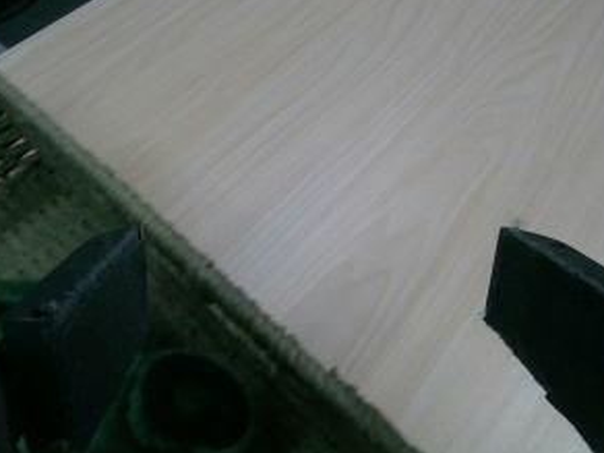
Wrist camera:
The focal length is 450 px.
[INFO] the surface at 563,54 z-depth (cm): 36
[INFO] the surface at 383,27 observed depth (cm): 38
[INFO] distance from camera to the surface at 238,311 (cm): 13
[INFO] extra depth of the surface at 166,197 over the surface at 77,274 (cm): 22
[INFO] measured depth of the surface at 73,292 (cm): 7
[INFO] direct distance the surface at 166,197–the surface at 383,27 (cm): 23
